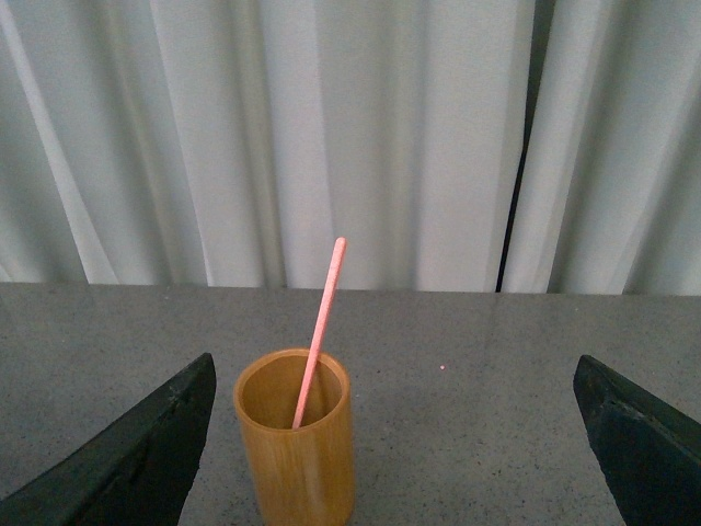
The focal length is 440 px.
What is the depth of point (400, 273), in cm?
67.6
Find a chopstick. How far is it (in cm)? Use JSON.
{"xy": [320, 330], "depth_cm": 32.4}
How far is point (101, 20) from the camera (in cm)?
52.4
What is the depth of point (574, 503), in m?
0.360
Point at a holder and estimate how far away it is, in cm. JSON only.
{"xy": [294, 449], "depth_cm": 27.4}
